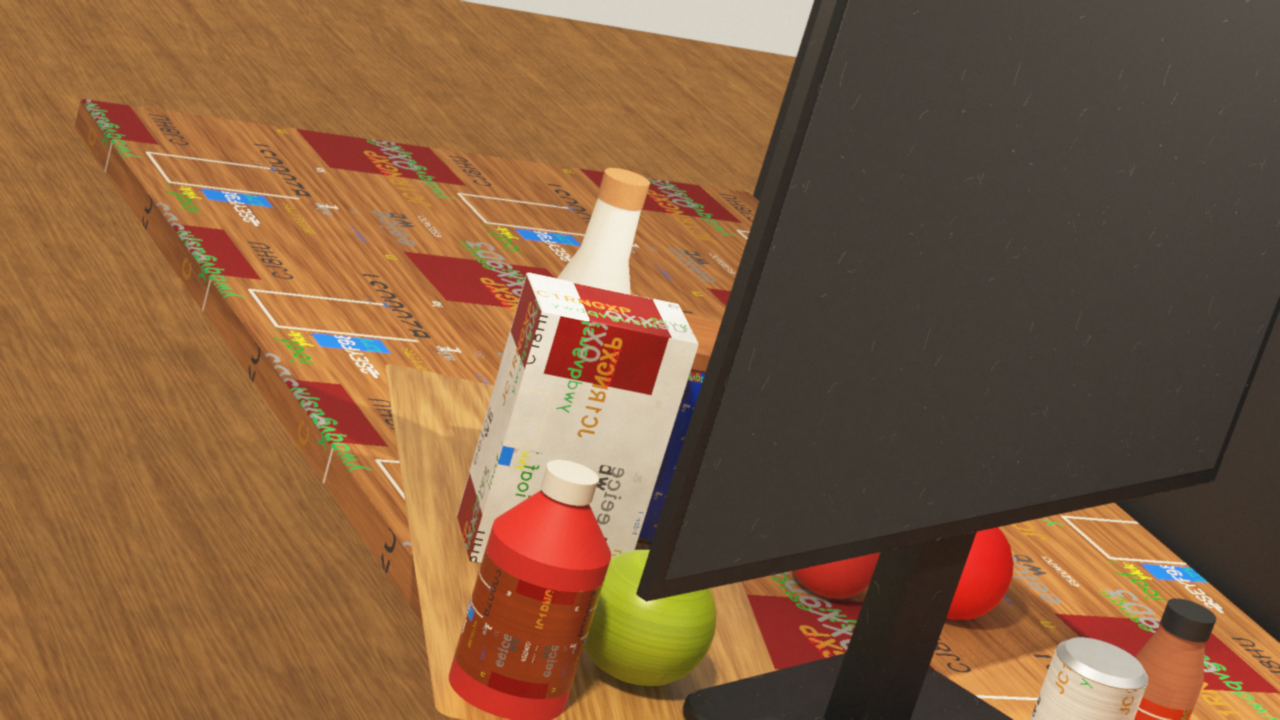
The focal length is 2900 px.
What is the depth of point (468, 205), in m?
2.490
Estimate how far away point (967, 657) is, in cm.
189.2
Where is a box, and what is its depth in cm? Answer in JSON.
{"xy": [580, 404], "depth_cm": 178.1}
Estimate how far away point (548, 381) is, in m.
1.771
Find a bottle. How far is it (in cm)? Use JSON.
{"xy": [1175, 661], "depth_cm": 169.5}
